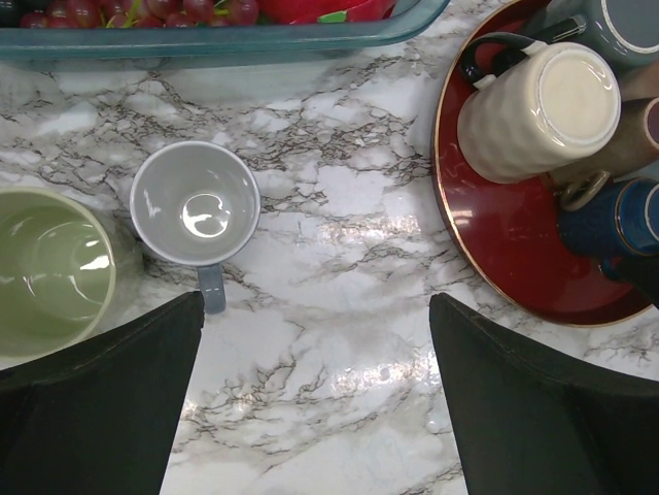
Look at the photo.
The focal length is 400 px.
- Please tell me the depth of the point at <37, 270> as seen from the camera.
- 270 mm
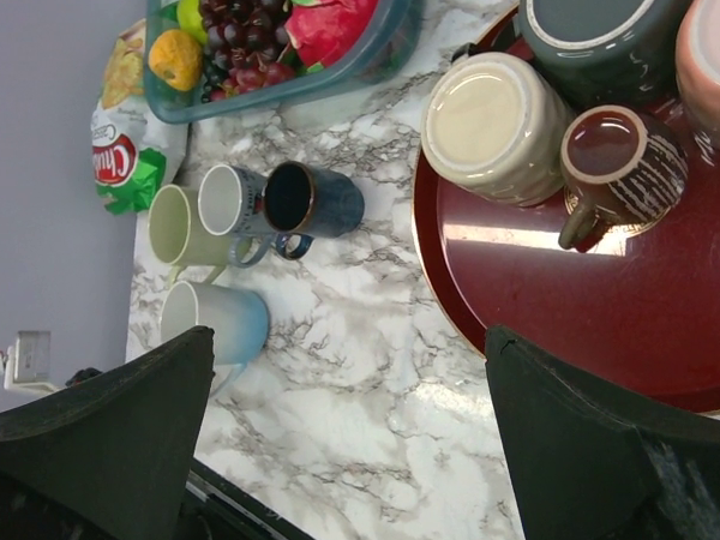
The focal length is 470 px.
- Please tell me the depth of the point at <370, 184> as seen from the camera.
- 453 mm
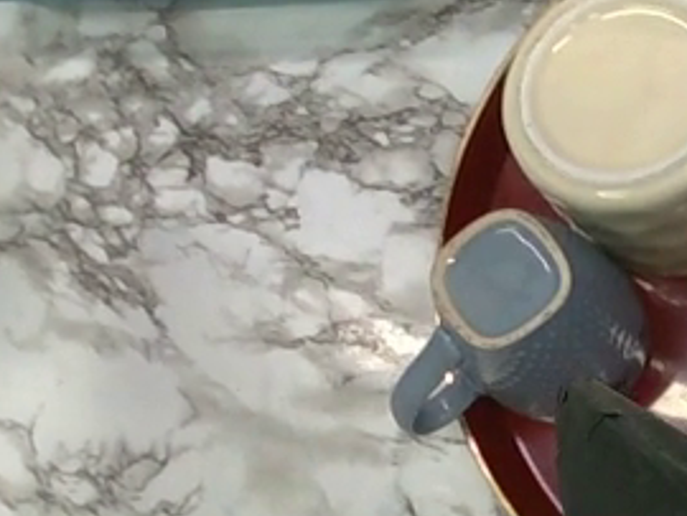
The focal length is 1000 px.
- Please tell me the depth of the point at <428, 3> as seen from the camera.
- 472 mm
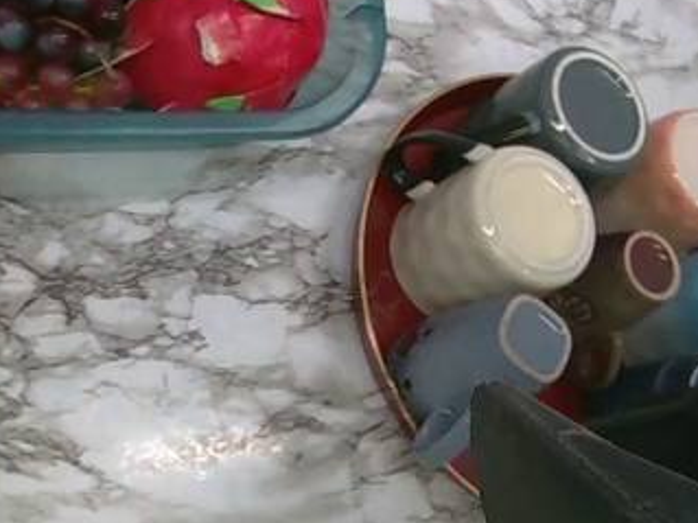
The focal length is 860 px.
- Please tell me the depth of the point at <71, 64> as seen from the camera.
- 394 mm
